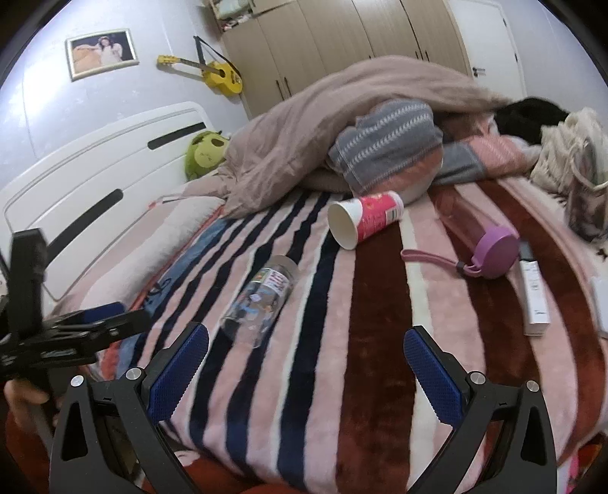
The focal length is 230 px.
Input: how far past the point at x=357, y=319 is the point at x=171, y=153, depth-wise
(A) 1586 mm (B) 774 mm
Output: B
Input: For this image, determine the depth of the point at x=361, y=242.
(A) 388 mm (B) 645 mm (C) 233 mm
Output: A
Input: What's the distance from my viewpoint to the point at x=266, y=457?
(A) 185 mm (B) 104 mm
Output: A
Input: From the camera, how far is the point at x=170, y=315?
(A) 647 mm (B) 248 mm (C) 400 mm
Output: C
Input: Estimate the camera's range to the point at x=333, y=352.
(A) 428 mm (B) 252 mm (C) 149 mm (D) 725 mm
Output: B
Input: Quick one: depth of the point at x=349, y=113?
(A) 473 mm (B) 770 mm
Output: A
